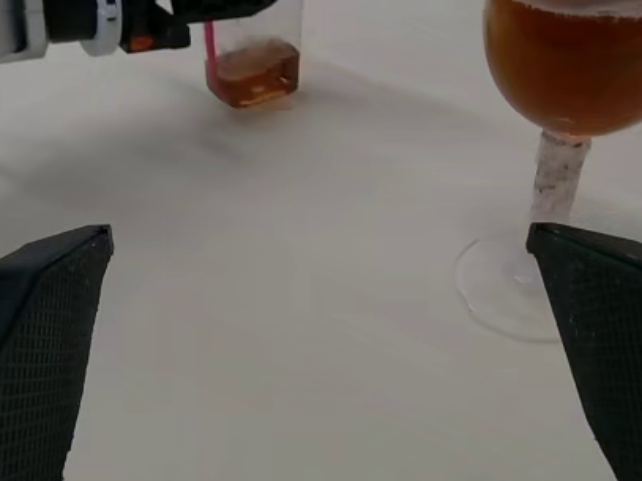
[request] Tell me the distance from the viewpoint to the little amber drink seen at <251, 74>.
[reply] 38.3 cm.
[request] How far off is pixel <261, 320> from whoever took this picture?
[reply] 27.7 cm.
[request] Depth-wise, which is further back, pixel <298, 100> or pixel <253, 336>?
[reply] Pixel <298, 100>.
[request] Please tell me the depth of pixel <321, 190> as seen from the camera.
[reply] 35.3 cm.
